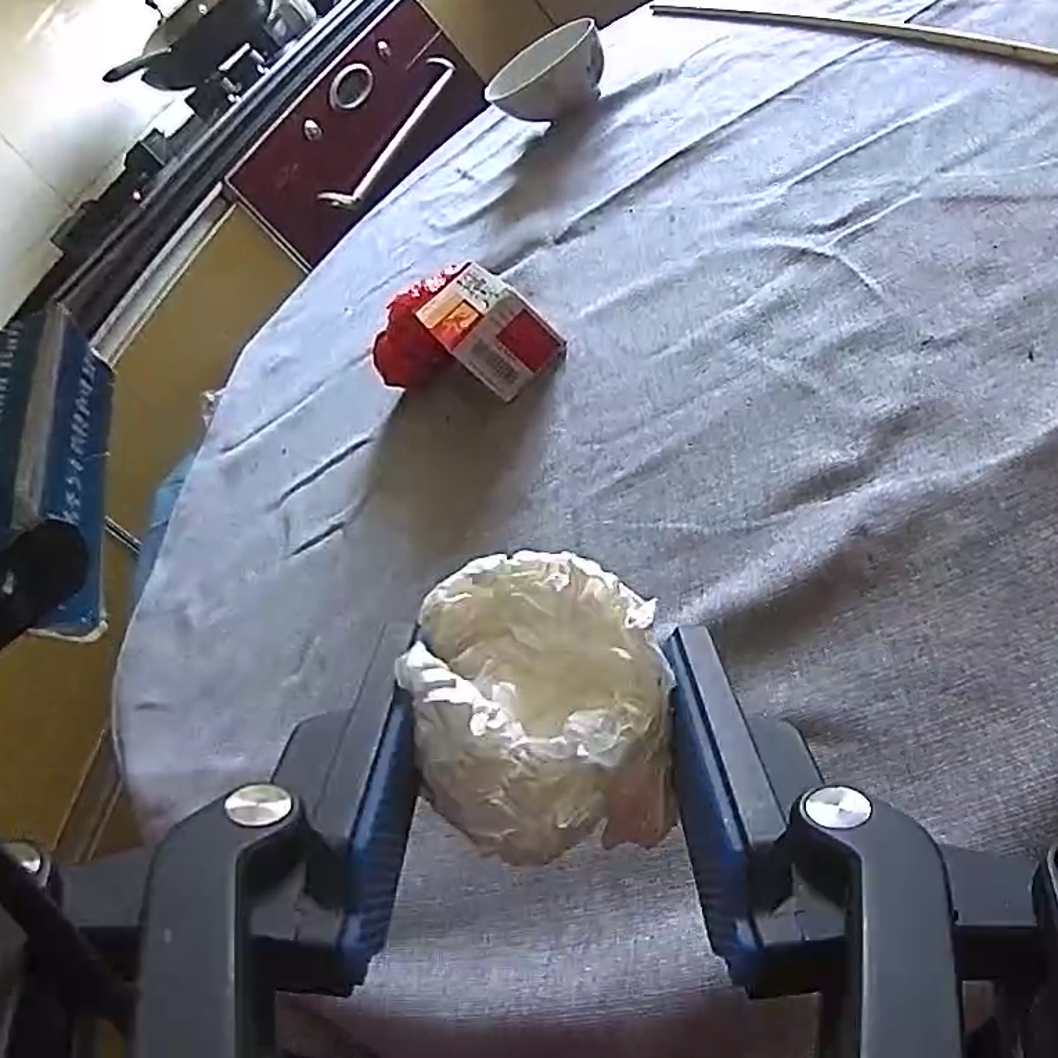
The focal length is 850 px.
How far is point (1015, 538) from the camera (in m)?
0.224
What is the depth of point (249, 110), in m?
1.010
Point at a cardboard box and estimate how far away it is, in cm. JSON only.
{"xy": [471, 316], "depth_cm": 44.9}
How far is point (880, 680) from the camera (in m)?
0.228
